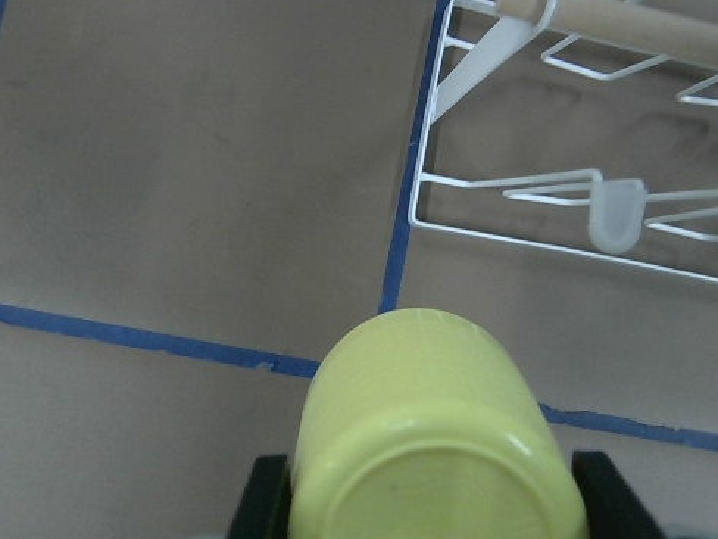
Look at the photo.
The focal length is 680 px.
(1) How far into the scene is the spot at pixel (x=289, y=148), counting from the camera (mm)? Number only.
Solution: 381
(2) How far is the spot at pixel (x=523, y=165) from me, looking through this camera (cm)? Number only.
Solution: 39.4
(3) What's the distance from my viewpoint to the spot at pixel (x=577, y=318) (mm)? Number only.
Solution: 399
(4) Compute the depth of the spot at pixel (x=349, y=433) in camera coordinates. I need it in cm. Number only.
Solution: 13.8
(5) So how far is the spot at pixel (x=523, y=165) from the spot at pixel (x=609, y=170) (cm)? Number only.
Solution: 5.4
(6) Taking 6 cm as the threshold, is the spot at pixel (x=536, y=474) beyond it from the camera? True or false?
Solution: True
